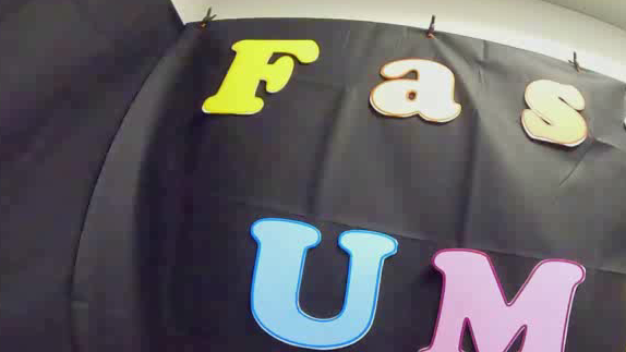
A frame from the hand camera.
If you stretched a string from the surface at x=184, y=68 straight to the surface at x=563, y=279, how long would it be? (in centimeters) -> Close to 119.6 centimeters.
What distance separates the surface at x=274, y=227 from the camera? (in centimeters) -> About 72.9 centimeters from the camera.
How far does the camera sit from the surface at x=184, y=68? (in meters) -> It's 0.999 meters away.
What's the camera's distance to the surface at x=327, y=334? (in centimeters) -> It's roughly 62.8 centimeters from the lens.
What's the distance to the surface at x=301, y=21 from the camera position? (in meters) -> It's 0.999 meters away.
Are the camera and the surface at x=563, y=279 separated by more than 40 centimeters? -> Yes
